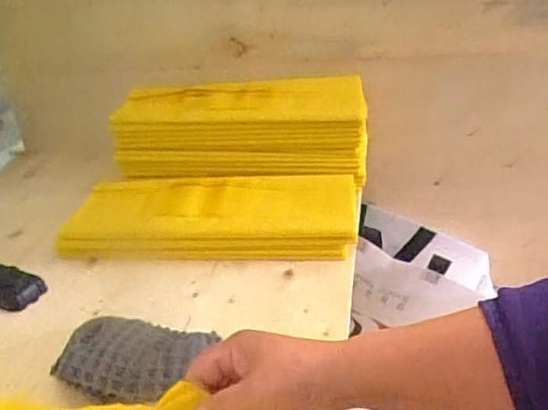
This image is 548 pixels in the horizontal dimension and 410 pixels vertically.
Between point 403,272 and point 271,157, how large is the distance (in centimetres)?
29.6

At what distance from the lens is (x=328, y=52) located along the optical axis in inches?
35.31

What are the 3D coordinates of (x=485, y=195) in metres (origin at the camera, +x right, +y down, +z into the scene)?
(0.369, -0.017, 0.935)

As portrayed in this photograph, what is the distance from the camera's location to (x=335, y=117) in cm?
75.2

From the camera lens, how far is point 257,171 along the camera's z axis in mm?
797

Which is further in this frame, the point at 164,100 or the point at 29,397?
the point at 164,100

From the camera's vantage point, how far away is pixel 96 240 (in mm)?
677

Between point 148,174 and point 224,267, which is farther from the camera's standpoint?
point 148,174

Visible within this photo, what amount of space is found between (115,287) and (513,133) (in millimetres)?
662

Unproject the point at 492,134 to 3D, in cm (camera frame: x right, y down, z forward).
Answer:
(35.8, -11.6, 88.1)

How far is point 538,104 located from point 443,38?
0.598 ft

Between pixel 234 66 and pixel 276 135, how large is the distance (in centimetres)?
22.7

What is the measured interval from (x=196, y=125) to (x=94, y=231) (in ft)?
0.73

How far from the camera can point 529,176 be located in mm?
910

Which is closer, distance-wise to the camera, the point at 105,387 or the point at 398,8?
the point at 105,387

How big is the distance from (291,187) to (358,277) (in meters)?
0.27

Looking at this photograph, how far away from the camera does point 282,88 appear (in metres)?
0.84

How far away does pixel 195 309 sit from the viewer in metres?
0.59

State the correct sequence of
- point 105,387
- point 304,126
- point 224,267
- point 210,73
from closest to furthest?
point 105,387 → point 224,267 → point 304,126 → point 210,73

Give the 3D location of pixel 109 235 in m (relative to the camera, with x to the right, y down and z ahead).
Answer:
(-0.207, 0.039, 0.677)

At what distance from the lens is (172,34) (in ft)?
3.20

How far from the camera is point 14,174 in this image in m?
0.99

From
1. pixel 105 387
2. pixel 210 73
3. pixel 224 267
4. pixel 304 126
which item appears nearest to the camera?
pixel 105 387
